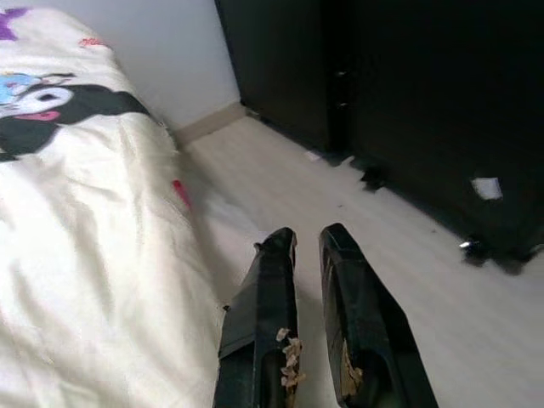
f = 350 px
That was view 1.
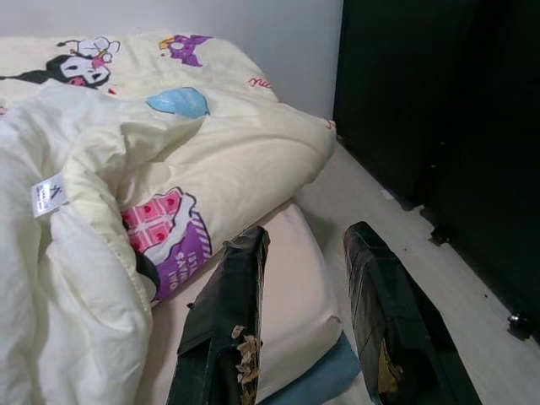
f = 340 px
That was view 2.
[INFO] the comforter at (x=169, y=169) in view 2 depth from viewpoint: 0.44 m
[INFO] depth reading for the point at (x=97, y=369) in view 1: 0.22 m
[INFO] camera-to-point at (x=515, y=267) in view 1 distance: 0.68 m
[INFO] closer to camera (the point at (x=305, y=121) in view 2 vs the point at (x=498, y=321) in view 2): the point at (x=305, y=121) in view 2
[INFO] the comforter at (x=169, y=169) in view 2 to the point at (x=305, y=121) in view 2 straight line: 0.23 m
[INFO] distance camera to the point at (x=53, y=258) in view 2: 0.31 m
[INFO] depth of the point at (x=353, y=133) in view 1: 0.83 m
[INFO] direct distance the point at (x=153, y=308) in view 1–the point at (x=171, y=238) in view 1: 0.05 m
